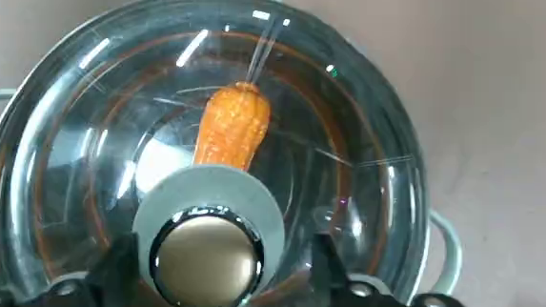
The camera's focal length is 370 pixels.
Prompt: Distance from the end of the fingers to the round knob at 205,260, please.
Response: 1.8 centimeters

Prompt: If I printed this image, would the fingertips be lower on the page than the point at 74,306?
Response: no

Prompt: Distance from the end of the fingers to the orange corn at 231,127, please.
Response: 9.7 centimeters

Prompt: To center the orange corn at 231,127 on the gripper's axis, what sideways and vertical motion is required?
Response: left 0.3 centimeters, up 4.0 centimeters

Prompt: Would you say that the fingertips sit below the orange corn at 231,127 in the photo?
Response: yes

